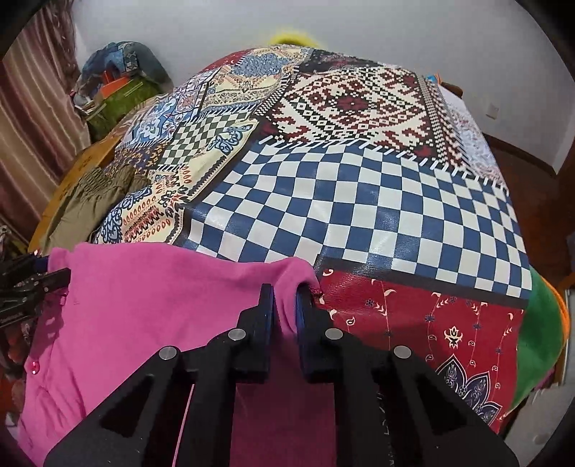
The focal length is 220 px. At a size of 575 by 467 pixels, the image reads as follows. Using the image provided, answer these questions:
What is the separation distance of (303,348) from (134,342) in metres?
0.111

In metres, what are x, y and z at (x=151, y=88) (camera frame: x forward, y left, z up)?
(1.125, 0.941, 1.086)

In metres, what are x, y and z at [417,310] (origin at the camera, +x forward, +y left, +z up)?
(0.101, -0.075, -0.040)

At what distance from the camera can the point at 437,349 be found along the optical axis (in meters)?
0.086

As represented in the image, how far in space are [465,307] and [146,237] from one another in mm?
222

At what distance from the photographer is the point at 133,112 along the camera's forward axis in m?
0.747

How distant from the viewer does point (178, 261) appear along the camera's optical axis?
12.1 centimetres

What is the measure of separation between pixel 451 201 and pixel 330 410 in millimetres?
153

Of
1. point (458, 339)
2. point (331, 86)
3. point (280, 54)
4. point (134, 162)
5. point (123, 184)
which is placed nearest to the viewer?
point (458, 339)

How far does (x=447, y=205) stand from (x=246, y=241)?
140 millimetres

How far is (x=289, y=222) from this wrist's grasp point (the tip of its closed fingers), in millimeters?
47

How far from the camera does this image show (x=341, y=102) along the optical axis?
0.710 ft

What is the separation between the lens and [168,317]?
114 millimetres

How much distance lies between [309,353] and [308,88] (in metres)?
0.286

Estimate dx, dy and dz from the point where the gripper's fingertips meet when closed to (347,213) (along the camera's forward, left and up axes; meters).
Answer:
(0.005, -0.040, 0.052)

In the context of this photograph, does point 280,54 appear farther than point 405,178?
Yes

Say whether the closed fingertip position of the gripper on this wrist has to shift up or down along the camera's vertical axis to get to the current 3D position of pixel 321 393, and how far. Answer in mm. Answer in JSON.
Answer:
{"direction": "down", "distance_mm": 38}

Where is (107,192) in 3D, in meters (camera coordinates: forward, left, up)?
(0.265, 0.274, 0.073)

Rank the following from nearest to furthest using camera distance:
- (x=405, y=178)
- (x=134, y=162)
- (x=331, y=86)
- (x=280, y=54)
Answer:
(x=405, y=178) < (x=331, y=86) < (x=134, y=162) < (x=280, y=54)

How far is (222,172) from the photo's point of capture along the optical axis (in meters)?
0.167

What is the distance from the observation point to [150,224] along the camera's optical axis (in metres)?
0.149

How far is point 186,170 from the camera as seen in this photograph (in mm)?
161

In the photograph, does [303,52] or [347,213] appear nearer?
[347,213]

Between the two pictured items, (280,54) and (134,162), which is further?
(280,54)

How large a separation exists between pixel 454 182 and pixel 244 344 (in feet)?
0.604

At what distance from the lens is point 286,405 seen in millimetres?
85

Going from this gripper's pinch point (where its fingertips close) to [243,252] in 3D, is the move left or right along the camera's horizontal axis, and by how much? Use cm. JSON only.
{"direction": "left", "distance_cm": 2.4}
